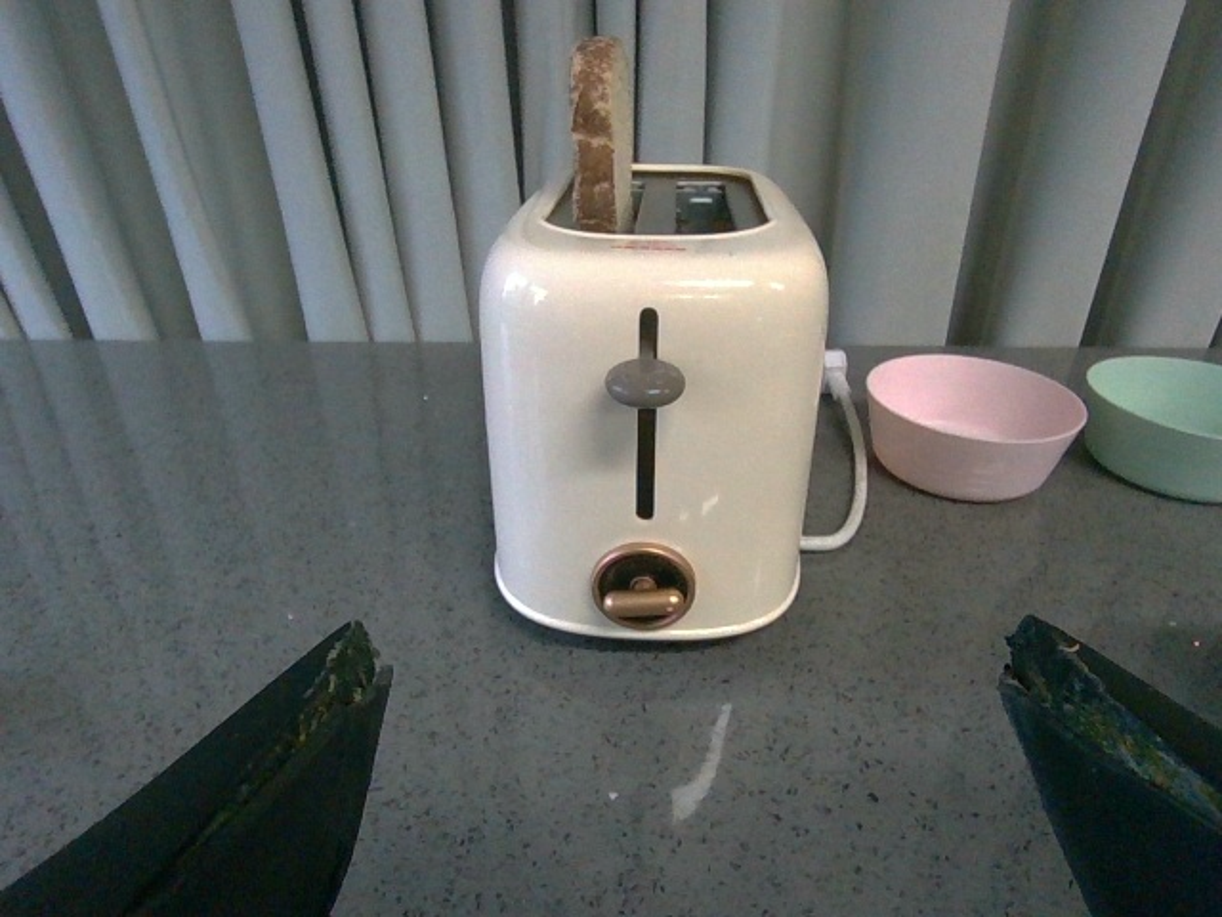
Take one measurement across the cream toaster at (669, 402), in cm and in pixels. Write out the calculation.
True size ~ 11.8 cm
Edge pixels: (485, 402), (818, 402)
Size in the image = 818 - 485 = 333 px
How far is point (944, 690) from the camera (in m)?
0.296
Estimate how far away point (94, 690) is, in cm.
29.5
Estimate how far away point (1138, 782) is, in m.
0.077
